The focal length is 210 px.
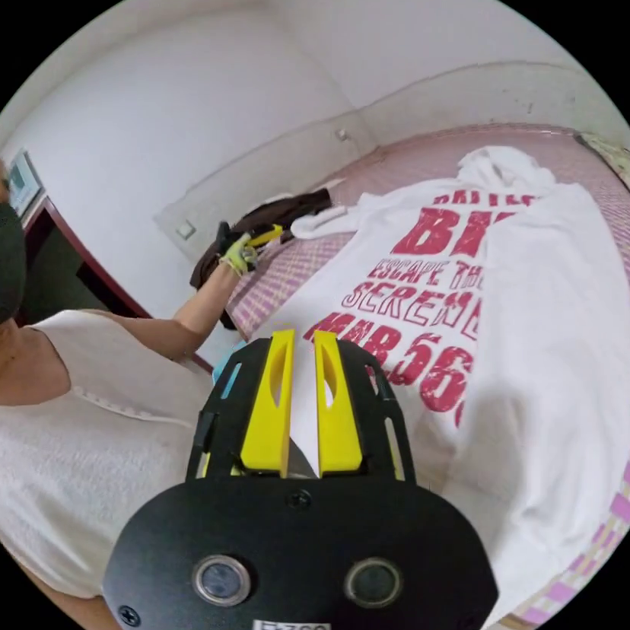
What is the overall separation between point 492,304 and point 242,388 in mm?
249

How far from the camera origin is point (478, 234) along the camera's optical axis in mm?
282

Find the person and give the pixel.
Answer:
(79, 431)

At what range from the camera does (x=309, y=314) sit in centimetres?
34.9

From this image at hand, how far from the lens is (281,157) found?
1429 mm

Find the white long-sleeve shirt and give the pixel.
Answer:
[551, 325]

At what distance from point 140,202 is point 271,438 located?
5.711ft

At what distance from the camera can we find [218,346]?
157.3 centimetres

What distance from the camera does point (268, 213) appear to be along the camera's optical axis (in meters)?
1.025

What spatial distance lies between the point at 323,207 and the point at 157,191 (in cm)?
116.6

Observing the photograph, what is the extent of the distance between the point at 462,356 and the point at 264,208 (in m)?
1.155

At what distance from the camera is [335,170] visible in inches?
65.22

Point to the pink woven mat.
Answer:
(284, 279)

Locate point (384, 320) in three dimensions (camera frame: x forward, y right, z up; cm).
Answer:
(25.7, 8.6, -0.6)

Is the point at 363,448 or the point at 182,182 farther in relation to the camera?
the point at 182,182

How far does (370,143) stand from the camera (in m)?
1.718

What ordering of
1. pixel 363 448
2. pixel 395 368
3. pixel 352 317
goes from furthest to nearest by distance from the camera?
pixel 352 317 > pixel 395 368 > pixel 363 448

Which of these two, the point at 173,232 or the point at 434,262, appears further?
the point at 173,232

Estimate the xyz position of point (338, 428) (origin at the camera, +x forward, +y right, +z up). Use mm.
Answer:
(66, 8, -38)

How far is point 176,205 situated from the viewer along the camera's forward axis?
1193mm
